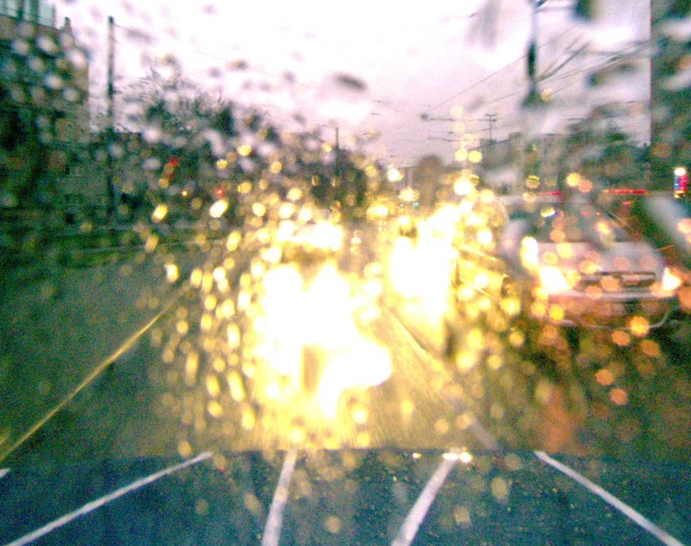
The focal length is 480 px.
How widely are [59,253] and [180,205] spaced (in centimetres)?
3736

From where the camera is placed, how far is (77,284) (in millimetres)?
9521

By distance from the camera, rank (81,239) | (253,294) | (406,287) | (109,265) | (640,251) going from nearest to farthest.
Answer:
1. (640,251)
2. (253,294)
3. (406,287)
4. (109,265)
5. (81,239)

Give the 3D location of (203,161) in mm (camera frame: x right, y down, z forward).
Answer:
(-7275, -5628, 23377)

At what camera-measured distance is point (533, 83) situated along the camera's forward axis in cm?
1317

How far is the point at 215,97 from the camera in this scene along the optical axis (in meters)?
23.6

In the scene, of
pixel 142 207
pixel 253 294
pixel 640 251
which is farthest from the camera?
pixel 142 207

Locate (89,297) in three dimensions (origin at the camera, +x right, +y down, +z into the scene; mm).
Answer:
(-4631, 453, 8380)

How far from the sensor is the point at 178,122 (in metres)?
21.8

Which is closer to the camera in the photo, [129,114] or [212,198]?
[129,114]

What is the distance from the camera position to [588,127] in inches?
405

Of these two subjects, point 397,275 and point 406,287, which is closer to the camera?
point 406,287

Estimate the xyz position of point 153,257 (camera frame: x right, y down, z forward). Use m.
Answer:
(-6.11, -0.49, 14.77)

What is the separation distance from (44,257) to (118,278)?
5.42 m

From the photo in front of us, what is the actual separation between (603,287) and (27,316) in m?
7.82

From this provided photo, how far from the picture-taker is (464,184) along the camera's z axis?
77.6m

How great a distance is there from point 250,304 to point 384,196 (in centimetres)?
5382

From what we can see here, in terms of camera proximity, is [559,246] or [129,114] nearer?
[559,246]

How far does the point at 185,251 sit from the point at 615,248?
1381 cm

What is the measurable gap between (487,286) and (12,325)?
634 centimetres

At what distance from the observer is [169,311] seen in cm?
762

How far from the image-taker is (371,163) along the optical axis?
57.1m

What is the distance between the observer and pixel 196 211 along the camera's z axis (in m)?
48.6
